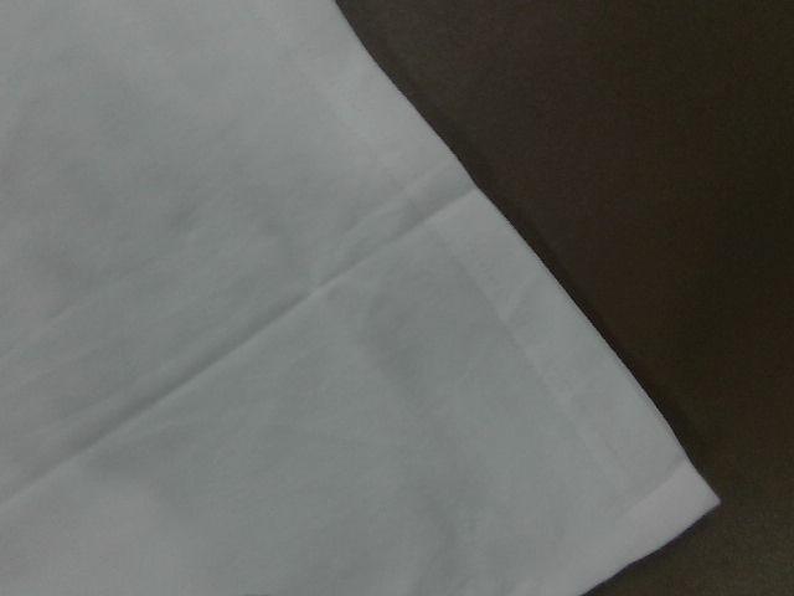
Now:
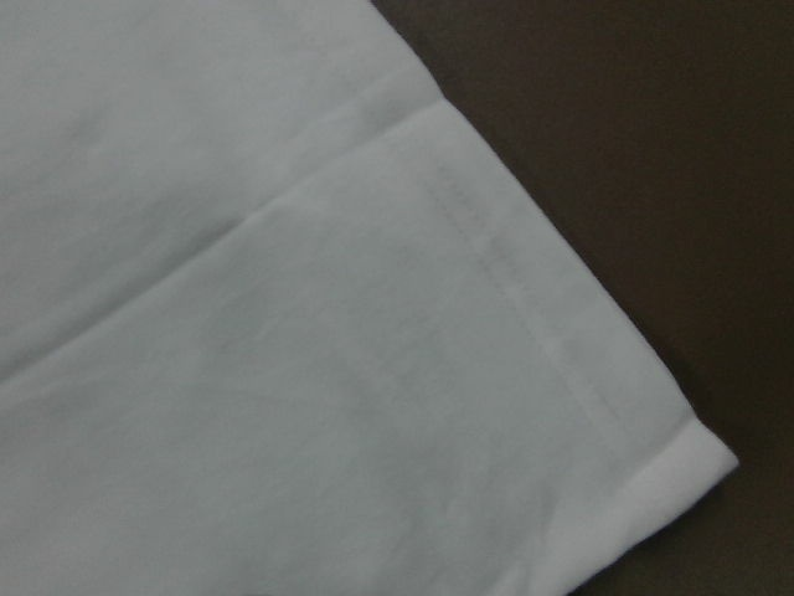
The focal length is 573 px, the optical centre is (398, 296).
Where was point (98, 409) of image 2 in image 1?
[200, 444]
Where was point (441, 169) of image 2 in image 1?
[472, 250]
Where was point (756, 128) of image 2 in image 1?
[750, 210]
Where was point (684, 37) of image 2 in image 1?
[687, 129]
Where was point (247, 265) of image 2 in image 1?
[314, 330]
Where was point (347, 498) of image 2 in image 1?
[395, 519]
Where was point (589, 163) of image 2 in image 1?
[600, 243]
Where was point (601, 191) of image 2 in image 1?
[609, 267]
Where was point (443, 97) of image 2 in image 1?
[475, 187]
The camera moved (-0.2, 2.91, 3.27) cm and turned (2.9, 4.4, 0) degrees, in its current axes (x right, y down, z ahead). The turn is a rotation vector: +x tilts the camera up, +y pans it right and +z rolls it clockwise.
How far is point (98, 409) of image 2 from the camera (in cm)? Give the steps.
Match in image 1: (200, 444)
Lens distortion: small
With the camera's turn undone = (200, 444) rotated by (-2.9, -4.4, 0) degrees = (146, 480)
Parallax in y = 480 − 409 = 71 px
Pixels from centre = 480 − 296 = 184 px
Depth = (focal length × move down − pixels from centre × move ahead) / parallax = (573 × 2.91 − 184 × 3.27) / 71 = (1667.43 − 601.68) / 71 = 1065.75 / 71 = 15.0 cm
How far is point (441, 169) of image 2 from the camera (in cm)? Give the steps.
Match in image 1: (472, 250)
Lens distortion: small
With the camera's turn undone = (472, 250) rotated by (-2.9, -4.4, 0) degrees = (427, 279)
Parallax in y = 279 − 169 = 110 px
Pixels from centre = 279 − 296 = -17 px
Depth = (focal length × move down − pixels from centre × move ahead) / parallax = (573 × 2.91 − (-17) × 3.27) / 110 = (1667.43 − (-55.59)) / 110 = 1723.02 / 110 = 15.7 cm
